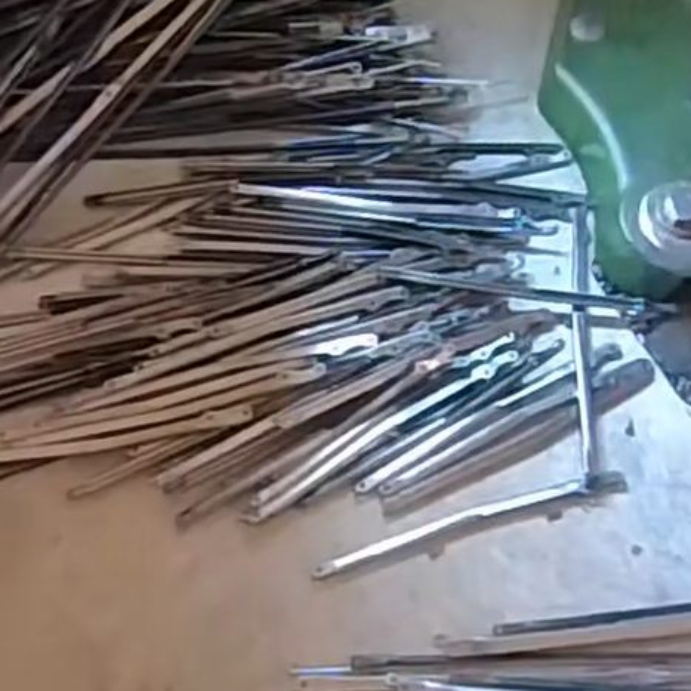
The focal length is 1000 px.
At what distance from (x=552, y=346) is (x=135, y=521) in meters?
0.141

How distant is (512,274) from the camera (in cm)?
33.8

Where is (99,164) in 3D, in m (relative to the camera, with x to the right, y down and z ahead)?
(-0.084, -0.062, 0.332)

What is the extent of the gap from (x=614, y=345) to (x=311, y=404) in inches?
4.09

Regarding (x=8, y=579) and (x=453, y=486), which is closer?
(x=8, y=579)

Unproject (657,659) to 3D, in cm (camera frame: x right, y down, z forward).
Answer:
(8.6, 8.6, 29.5)

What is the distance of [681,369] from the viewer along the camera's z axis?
1.097 feet

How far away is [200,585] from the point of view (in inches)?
11.37

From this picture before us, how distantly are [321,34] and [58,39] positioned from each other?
90mm

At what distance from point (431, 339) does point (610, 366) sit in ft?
0.199

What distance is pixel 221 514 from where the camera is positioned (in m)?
0.296

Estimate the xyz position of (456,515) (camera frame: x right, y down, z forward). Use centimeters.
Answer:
(3.2, 5.0, 30.7)

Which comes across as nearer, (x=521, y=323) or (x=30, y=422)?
(x=30, y=422)

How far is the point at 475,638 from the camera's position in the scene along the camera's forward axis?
0.291 m

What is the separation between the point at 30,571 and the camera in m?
0.283

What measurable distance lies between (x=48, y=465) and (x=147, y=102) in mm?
126

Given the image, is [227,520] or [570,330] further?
[570,330]

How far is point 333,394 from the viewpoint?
0.306 m

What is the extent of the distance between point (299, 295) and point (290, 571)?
0.271ft

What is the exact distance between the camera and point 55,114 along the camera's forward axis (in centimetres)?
32.5

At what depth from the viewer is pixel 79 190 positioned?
0.330m
